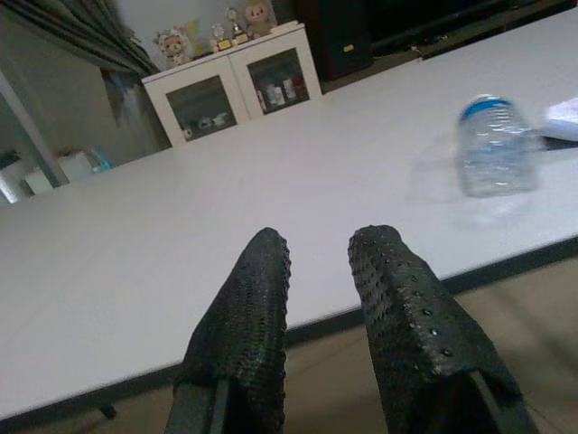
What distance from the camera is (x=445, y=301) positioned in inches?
2.59

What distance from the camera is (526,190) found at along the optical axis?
287mm

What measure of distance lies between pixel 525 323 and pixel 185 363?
1070mm

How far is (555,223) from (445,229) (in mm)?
70

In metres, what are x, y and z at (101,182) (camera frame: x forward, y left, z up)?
(0.784, 0.407, 0.071)

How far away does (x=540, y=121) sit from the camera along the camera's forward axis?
374 millimetres

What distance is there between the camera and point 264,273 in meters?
0.08

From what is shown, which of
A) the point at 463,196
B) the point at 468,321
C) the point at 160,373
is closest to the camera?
the point at 468,321

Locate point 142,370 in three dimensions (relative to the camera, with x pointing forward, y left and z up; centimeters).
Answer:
(23.9, 9.8, -10.1)

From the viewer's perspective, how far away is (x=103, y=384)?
239 millimetres

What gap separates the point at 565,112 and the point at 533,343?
2.452 ft

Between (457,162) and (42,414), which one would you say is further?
(457,162)

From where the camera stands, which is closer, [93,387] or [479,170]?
[93,387]

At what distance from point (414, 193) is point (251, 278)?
0.925ft

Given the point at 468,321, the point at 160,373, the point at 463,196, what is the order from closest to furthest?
1. the point at 468,321
2. the point at 160,373
3. the point at 463,196

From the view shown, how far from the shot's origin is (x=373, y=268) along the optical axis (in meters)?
0.08

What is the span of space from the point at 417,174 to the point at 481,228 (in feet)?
0.34

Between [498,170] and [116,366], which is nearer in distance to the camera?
[116,366]

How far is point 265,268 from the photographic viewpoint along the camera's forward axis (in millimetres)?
78

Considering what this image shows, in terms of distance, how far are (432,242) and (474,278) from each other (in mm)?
39

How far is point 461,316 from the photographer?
64 millimetres

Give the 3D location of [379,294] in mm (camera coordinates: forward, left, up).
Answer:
(75, -18, -16)

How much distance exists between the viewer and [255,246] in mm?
89
